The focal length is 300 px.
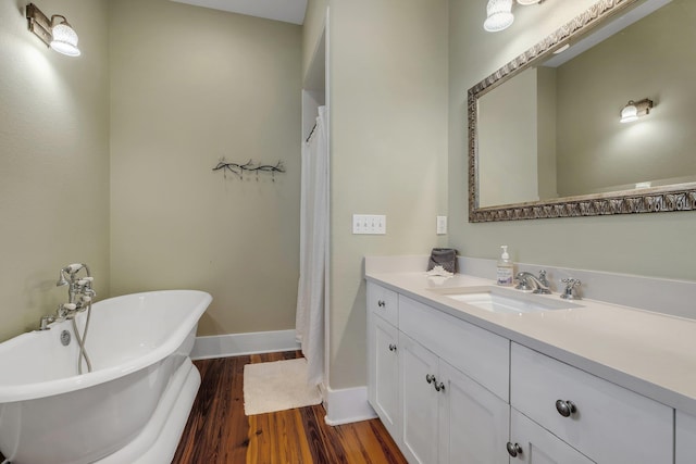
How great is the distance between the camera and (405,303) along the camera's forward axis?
1.33m

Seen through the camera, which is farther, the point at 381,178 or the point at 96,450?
the point at 381,178

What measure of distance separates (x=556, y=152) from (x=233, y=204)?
243 cm

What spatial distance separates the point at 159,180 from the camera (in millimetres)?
2555

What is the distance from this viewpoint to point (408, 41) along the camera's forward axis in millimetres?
1854

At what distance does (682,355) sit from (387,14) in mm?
2017

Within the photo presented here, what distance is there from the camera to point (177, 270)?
259 cm

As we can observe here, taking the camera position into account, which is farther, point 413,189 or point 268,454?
point 413,189

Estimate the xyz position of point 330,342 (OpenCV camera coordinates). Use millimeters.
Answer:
(-105, 647, 1748)

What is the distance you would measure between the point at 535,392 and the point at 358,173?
4.38ft

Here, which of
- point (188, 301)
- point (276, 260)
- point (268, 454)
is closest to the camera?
point (268, 454)

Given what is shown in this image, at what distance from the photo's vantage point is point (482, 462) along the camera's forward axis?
2.83 ft

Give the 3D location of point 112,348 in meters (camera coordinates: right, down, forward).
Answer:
(-1.64, 0.81, 2.09)

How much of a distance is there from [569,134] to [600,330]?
803 millimetres

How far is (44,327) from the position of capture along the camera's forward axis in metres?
1.55

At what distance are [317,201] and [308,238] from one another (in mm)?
495

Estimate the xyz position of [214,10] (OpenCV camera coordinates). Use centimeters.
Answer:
(-118, -197, 266)

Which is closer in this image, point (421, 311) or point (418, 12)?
point (421, 311)

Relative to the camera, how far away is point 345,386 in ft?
5.74

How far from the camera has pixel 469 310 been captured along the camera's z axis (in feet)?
3.06

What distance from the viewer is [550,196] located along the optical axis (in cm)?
125

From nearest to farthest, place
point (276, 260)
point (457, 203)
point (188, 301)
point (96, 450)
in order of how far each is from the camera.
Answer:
point (96, 450)
point (457, 203)
point (188, 301)
point (276, 260)

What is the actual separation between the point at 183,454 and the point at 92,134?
2247 millimetres
